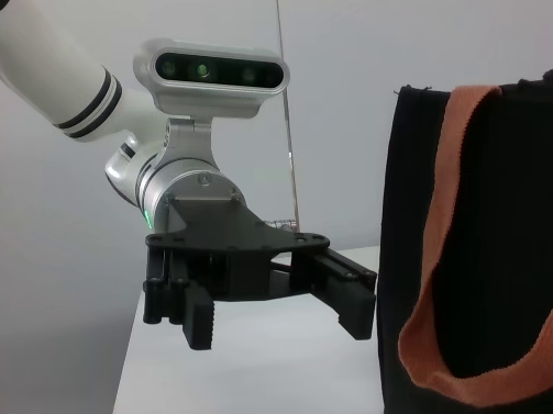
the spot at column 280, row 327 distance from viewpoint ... 24.1 in
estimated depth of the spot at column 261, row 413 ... 18.1 in
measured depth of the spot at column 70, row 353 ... 31.9 in
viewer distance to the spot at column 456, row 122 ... 12.8 in
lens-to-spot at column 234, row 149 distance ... 31.0 in
